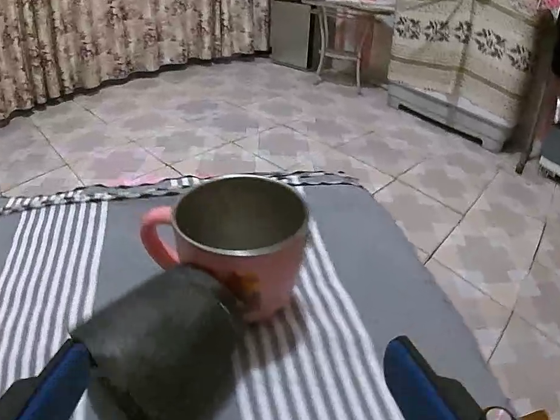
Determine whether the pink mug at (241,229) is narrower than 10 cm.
Yes
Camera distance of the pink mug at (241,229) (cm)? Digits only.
24.1
